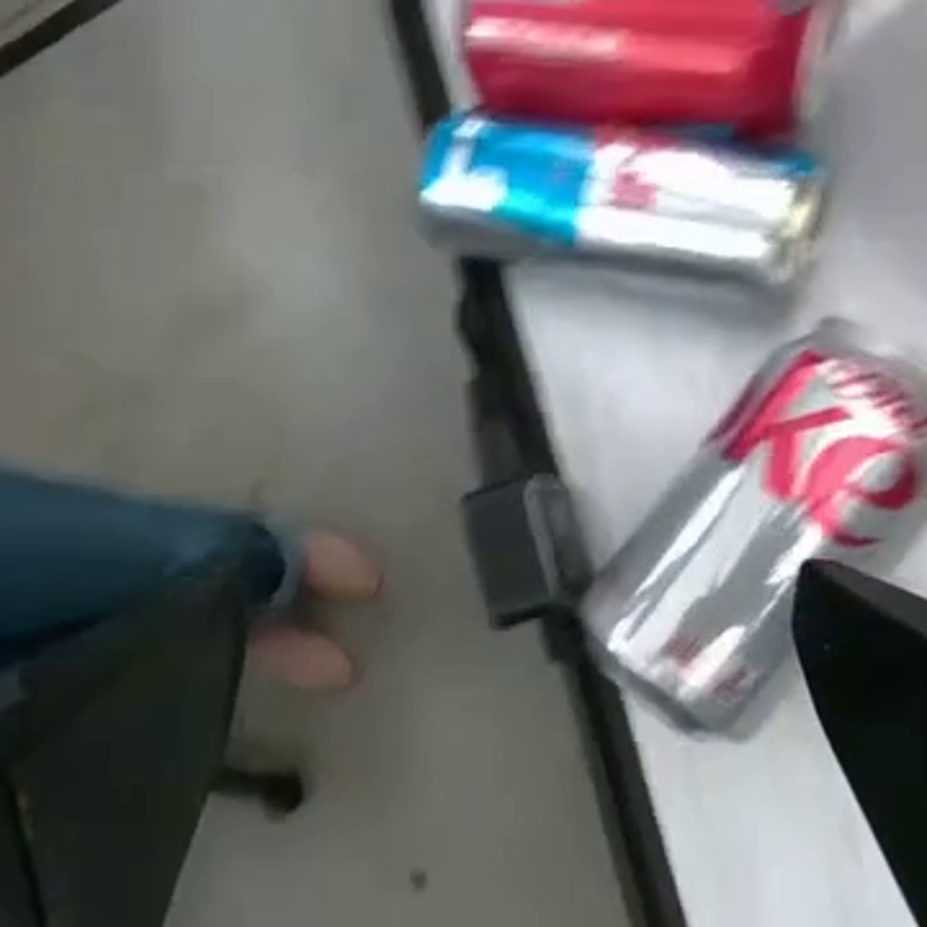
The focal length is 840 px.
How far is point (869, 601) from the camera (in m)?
0.094
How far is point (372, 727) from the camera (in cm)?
121.4
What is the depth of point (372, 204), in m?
1.265
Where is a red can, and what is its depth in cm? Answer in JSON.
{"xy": [711, 63], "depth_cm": 25.6}
